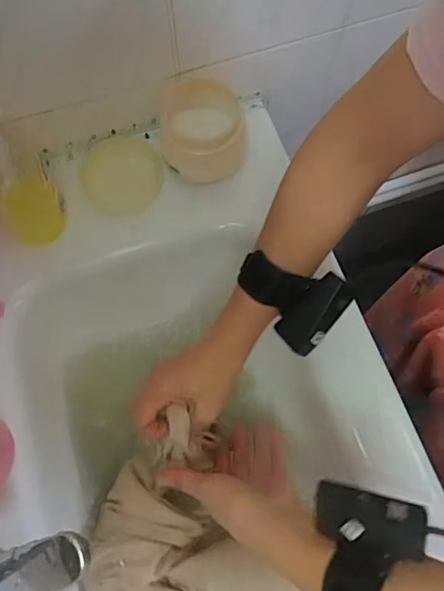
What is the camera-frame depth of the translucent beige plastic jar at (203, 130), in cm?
55.3
